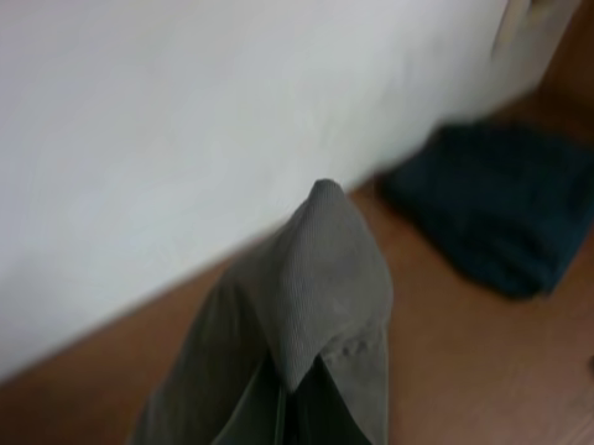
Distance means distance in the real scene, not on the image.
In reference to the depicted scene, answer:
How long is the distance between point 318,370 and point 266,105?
0.38 meters

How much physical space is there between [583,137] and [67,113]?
29.83 inches

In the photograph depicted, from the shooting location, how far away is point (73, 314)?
17.95 inches

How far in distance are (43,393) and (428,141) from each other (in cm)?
64.2

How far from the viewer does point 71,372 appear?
45.1 centimetres

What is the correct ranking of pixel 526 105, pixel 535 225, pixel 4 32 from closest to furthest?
pixel 4 32 < pixel 535 225 < pixel 526 105

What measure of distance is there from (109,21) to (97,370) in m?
0.36

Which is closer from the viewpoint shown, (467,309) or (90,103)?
(90,103)

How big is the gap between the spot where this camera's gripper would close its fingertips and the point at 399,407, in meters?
0.37

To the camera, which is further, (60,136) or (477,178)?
(477,178)

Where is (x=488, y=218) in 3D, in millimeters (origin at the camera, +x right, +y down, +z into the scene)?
(245, -5, 513)

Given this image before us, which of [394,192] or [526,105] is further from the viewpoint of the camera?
[526,105]

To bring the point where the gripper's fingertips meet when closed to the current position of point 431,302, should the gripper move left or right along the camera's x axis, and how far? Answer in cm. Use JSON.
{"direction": "right", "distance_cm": 16.5}

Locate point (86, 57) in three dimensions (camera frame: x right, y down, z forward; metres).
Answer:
(-0.158, -0.123, 0.298)

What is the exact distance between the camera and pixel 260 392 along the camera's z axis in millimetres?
69

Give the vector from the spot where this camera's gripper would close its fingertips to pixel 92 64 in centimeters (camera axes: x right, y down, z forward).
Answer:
(-15.4, -15.4, 20.8)

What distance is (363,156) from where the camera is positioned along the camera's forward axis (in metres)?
0.59

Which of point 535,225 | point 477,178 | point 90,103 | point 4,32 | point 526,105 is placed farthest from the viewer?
point 526,105

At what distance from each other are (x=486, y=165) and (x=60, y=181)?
53.7 cm

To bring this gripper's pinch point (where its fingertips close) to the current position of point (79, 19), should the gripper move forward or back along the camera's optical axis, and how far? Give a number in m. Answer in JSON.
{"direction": "forward", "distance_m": 0.184}

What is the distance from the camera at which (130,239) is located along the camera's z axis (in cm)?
43.5

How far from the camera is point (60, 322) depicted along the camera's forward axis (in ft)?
1.48

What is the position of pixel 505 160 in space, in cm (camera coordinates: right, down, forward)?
(30.6, -9.2, 58.7)

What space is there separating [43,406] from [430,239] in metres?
0.50

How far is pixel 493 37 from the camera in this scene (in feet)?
1.96

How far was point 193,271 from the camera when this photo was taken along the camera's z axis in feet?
1.74

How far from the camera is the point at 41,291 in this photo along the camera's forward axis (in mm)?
409
